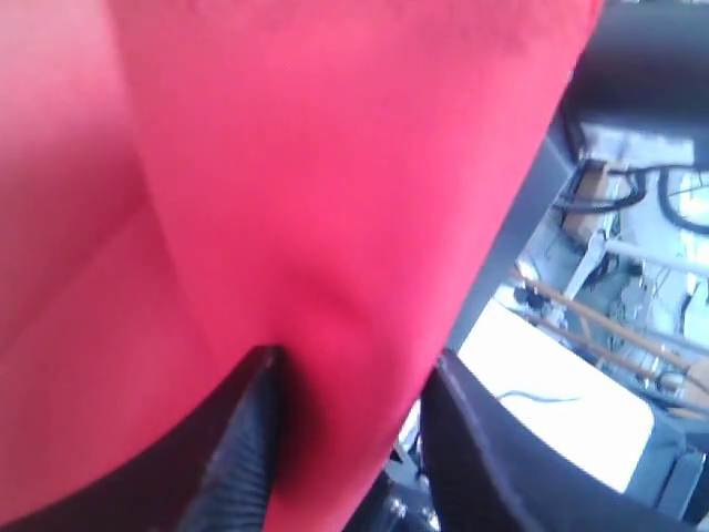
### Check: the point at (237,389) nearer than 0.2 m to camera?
Yes.

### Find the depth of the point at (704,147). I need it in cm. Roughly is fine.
29

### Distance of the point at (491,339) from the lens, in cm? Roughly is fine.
53

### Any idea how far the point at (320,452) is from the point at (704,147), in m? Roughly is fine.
0.28

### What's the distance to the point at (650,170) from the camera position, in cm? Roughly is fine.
34

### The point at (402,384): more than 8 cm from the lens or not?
Yes.

